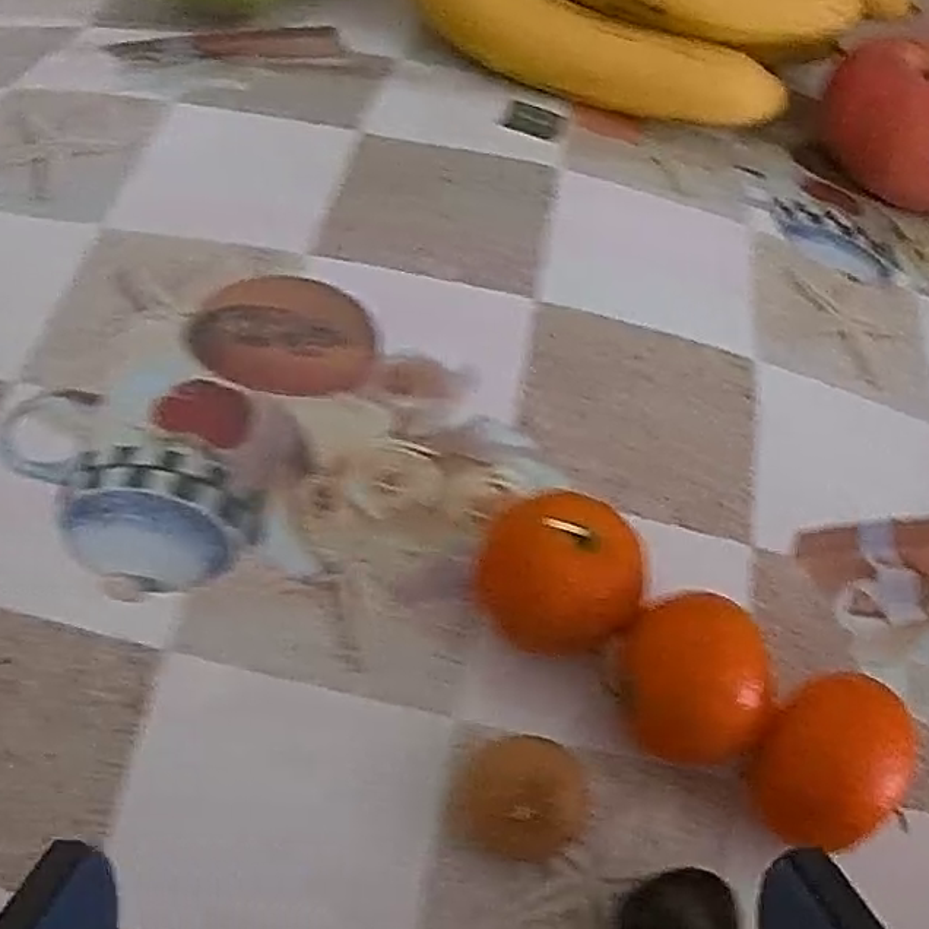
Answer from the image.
Q: Which way should the camera pan to push the dark fruit seen at (677, 926) further from the centre of the view, left or right?
A: left
Q: Reading the image from its right edge, does the dark fruit seen at (677, 926) come later than the brown fruit seen at (523, 801)?
A: no
